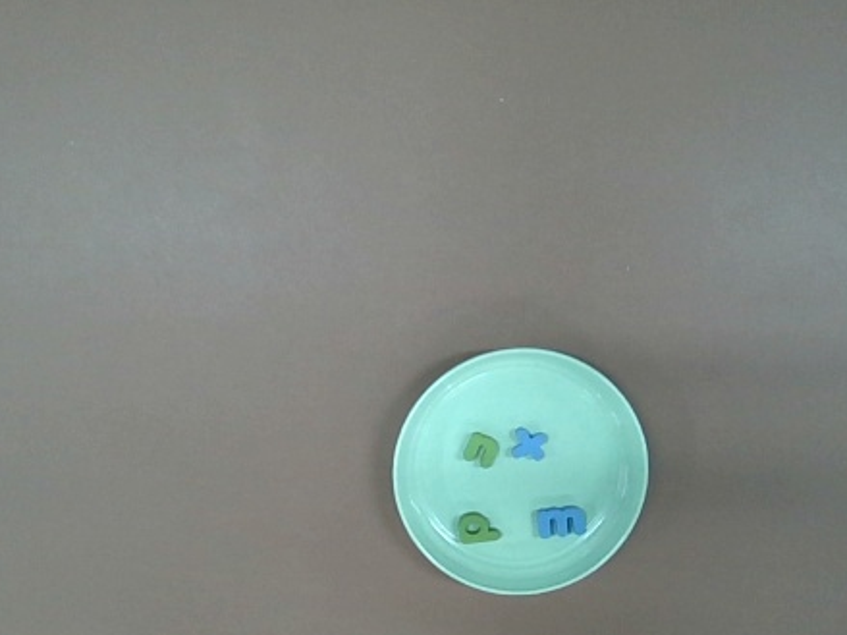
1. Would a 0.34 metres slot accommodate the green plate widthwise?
Yep.
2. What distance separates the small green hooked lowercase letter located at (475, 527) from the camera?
0.615 metres, roughly.
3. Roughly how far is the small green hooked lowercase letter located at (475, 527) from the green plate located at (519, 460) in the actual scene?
About 0.066 metres apart.
